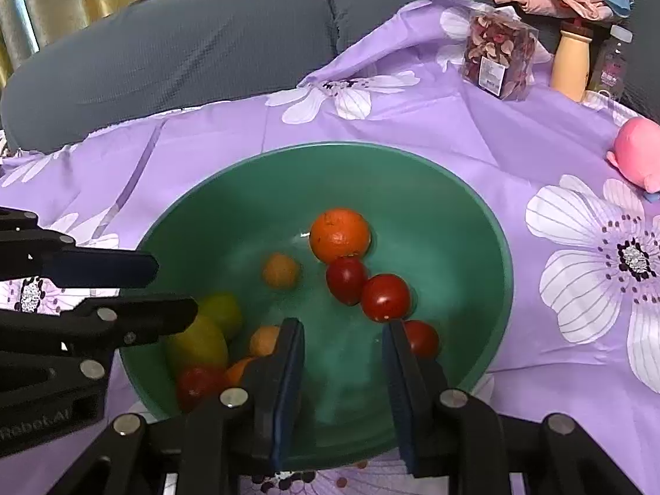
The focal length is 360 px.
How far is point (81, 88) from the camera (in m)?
0.500
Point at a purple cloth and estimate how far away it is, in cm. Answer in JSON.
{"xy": [635, 333], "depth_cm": 19.8}
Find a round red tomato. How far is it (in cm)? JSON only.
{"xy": [424, 338], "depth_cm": 18.8}
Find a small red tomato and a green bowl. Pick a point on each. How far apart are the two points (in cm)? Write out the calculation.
Small red tomato: pixel (385, 299), depth ~ 20.9 cm
Green bowl: pixel (437, 235), depth ~ 22.4 cm
Difference across the image ~ 5.1 cm
Depth difference = 22.4 - 20.9 = 1.5 cm
Distance = sqrt(difference across the image**2 + depth difference**2) = sqrt(5.1**2 + 1.5**2) = 5.3 cm
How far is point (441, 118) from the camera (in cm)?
37.8
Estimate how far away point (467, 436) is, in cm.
6.4
